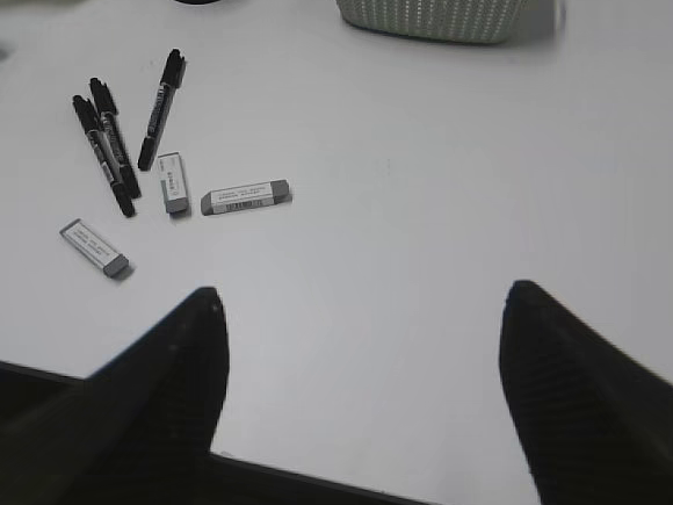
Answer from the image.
Prompt: What's the lateral misalignment of the black pen at (174, 67) relative to the jaws? Reply in plain English.
Response: The arm's lateral step to align the jaws with the black pen at (174, 67) is 15.9 cm to the left.

Prompt: Distance the end effector must still advance to come level with the white label at (78, 233)? Reply in plain English.
Response: The approach-axis offset between the TCP and the white label at (78, 233) is 24.9 cm.

Prompt: What forward distance along the tool axis separates the fingertips from the black pen at (174, 67)? Reply in plain English.
Response: Ignoring sideways offset, the black pen at (174, 67) is ahead of the fingertips along the gripper's axis by 40.4 cm.

Prompt: Operator check: the white label at (78, 233) left or right of TCP? Reply in plain English.
Response: To grasp the white label at (78, 233), the jaws have to slide left.

